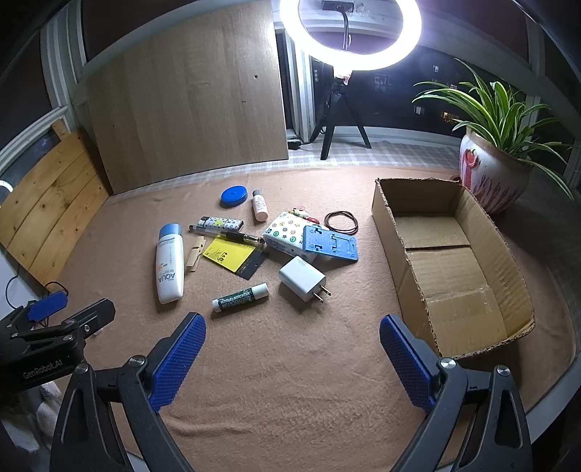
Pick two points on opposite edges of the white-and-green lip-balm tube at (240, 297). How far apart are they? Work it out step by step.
True size: about 7.0 cm
Edge pixels: (213, 307), (268, 288)
Size in pixels = sqrt((268 - 213)^2 + (307 - 288)^2) = 58 px
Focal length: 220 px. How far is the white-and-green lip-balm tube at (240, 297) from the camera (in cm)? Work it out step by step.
Depth = focal length * true size / size in pixels = 220 * 7.0 / 58 = 26.6 cm
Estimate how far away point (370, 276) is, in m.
0.271
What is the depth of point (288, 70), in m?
0.416
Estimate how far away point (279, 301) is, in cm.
26.3
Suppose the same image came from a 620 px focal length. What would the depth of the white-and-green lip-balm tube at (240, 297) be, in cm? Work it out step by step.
Depth = focal length * true size / size in pixels = 620 * 7.0 / 58 = 74.8 cm
